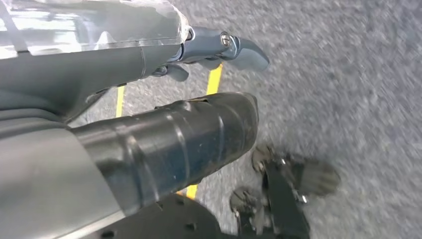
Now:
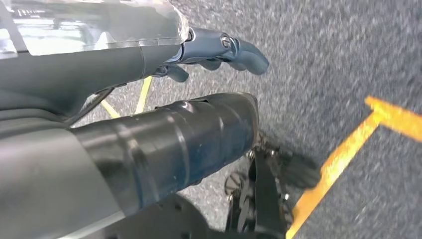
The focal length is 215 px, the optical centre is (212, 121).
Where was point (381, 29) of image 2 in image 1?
out of view
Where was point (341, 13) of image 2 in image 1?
out of view
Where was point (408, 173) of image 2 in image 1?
out of view
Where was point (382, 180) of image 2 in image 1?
[401, 135]
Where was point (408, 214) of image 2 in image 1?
out of view
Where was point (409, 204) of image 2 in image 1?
out of view
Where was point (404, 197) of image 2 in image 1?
out of view
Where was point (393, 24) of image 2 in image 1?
out of view
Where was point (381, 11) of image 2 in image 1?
out of view
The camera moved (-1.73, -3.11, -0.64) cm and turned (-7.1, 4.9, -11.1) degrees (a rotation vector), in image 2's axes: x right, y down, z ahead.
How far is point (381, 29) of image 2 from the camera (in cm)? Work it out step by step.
Same point in image 1: out of view, so can't triangulate
Depth ≈ 13.3 cm
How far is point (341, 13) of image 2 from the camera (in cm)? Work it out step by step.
Same point in image 1: out of view, so can't triangulate
Depth ≈ 14.0 cm
